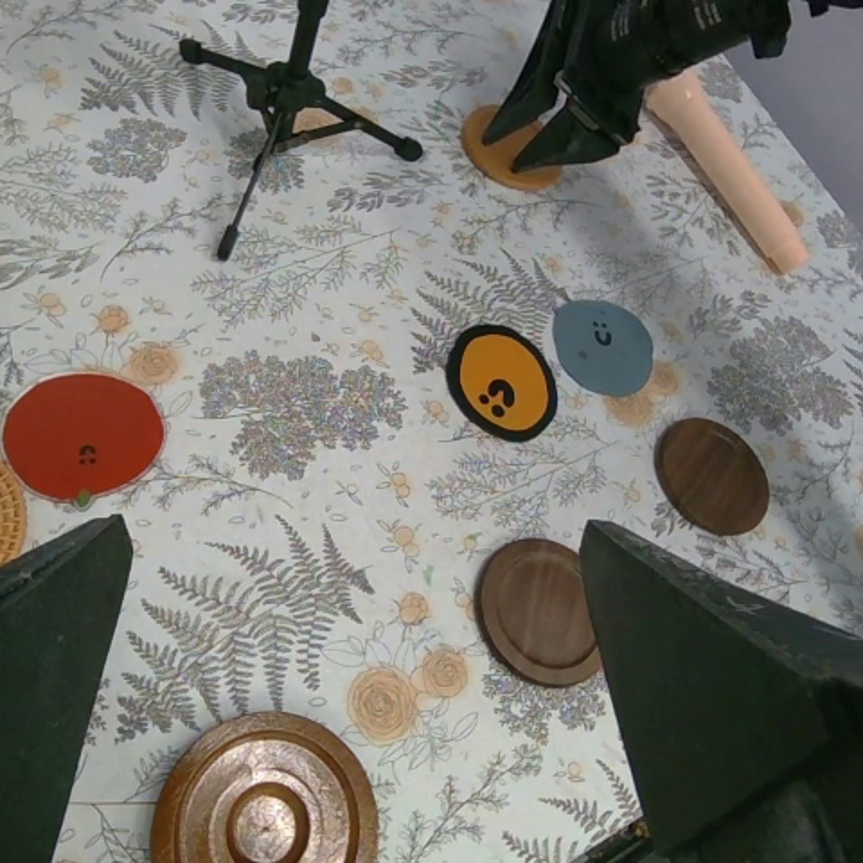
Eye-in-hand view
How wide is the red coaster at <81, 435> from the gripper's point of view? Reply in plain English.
The span of the red coaster at <81, 435> from edge to edge is 3 inches.
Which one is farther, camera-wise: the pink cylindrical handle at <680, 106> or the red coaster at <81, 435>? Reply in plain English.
Comparing how far the pink cylindrical handle at <680, 106> and the red coaster at <81, 435> are from the camera, the farther is the pink cylindrical handle.
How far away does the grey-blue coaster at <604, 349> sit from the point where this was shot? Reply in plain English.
From the lens, the grey-blue coaster at <604, 349> is about 23 inches away.
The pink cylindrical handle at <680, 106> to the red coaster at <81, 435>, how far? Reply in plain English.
Taking depth into account, the pink cylindrical handle at <680, 106> and the red coaster at <81, 435> are 24 inches apart.
